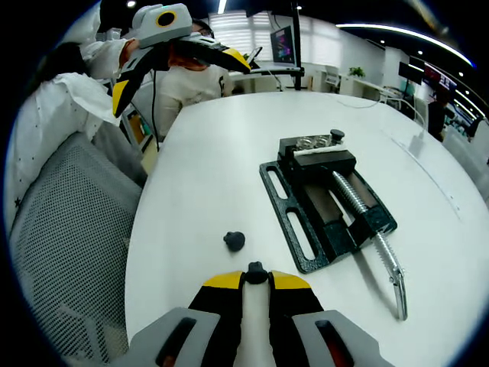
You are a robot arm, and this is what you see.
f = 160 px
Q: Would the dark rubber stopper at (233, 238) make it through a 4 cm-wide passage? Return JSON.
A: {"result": true}
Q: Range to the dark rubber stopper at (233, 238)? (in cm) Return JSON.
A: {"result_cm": 13.9}
